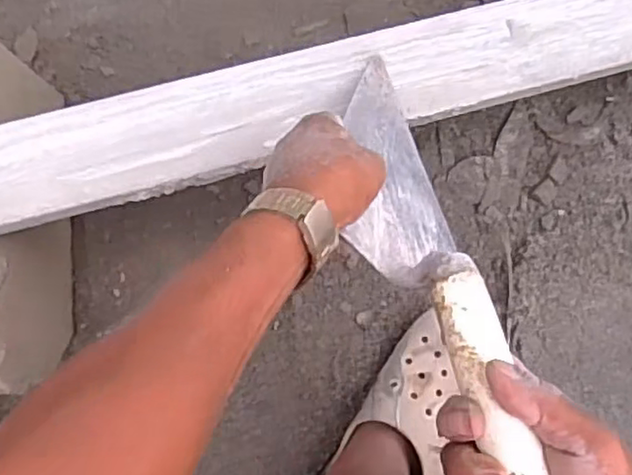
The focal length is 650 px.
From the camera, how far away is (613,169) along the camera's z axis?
0.735 metres

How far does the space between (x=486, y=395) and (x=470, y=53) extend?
312 millimetres

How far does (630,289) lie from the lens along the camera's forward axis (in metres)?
0.719

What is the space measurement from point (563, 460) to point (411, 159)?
264 millimetres

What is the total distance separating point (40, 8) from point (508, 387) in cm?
67.2

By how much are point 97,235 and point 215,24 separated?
0.273 meters

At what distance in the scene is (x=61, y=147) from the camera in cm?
51.6

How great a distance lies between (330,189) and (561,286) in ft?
1.498

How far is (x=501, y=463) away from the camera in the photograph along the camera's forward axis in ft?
1.018

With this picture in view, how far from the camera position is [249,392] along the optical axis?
71.5 cm

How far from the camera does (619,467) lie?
11.41 inches

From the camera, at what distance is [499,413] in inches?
12.72

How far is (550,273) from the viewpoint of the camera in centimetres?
72.2

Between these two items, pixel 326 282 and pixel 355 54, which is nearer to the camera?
pixel 355 54

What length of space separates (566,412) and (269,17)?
0.575m

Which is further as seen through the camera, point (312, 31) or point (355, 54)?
point (312, 31)

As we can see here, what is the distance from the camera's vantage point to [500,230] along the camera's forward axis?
2.368 ft

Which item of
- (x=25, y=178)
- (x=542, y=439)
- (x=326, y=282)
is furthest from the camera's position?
(x=326, y=282)

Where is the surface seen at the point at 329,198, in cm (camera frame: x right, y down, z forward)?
(0.8, -2.1, 36.0)

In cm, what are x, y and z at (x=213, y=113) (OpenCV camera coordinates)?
(-8.0, -9.8, 51.6)

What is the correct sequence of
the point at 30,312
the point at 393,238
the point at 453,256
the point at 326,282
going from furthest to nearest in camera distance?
the point at 326,282, the point at 30,312, the point at 393,238, the point at 453,256

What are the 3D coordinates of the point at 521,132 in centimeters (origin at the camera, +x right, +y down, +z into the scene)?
(23.5, -11.9, 73.2)

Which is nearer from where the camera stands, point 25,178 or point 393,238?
point 393,238
